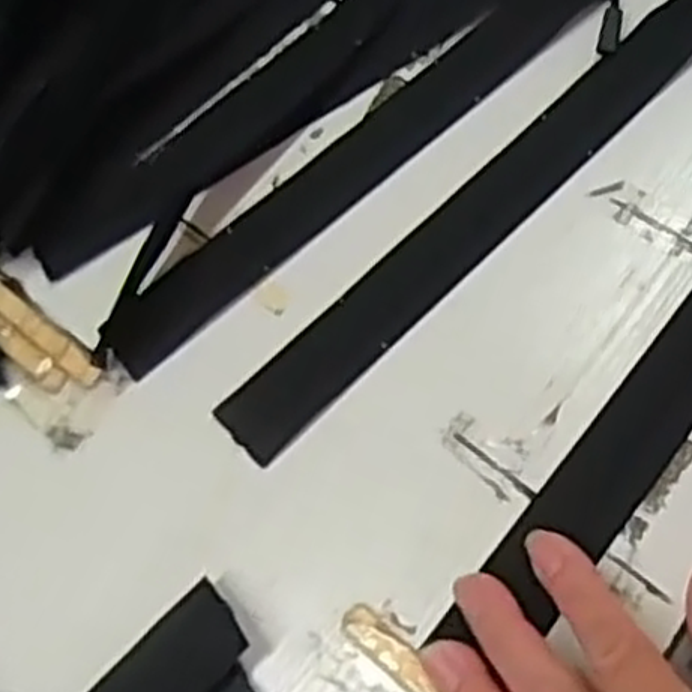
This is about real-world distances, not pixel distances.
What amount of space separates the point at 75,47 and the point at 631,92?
10.03 inches

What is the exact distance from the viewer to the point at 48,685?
15.16 inches

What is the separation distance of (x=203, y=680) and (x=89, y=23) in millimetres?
291

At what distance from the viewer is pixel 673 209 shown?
0.40 meters

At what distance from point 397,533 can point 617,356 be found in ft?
0.33

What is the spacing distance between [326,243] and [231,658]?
154 millimetres

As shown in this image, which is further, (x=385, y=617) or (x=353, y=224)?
(x=353, y=224)

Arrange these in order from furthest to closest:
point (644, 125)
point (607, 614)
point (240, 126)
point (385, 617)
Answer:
point (240, 126) > point (644, 125) > point (385, 617) > point (607, 614)

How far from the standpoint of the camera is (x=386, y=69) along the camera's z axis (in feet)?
1.48

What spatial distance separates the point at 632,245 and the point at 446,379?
0.295 feet

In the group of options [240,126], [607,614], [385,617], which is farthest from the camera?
[240,126]

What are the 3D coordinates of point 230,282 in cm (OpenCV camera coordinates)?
(-4.5, -2.7, 43.0)

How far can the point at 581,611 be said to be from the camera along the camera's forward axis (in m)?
0.34

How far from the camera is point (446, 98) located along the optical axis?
0.44 m

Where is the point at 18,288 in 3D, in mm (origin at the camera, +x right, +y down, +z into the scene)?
(-130, -26, 449)

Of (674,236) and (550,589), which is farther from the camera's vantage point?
(674,236)

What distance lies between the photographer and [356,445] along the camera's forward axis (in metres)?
0.40

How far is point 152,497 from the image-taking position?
0.41 meters

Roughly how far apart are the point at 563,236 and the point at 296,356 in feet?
0.37

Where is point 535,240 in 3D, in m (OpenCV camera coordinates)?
(0.075, -0.042, 0.406)

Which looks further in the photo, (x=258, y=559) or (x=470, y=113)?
(x=470, y=113)

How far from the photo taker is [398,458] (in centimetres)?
39.2

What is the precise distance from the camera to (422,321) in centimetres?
40.2
